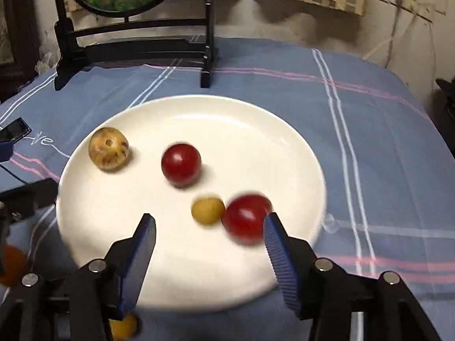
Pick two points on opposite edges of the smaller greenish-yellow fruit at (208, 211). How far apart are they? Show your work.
Actual span ≈ 2.4 cm
Edge pixels: (208, 196), (208, 225)
Span in pixels = 225 − 196 = 29 px
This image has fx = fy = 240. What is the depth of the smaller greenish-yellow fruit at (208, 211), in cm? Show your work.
Distance from the camera = focal length × actual span / span in pixels = 240 × 2.4 / 29 = 19.9 cm
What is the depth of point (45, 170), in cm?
25.5
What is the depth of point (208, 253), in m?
0.187
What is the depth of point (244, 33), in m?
0.973
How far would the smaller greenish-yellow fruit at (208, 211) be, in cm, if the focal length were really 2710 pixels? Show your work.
Distance from the camera = focal length × actual span / span in pixels = 2710 × 2.4 / 29 = 224.3 cm
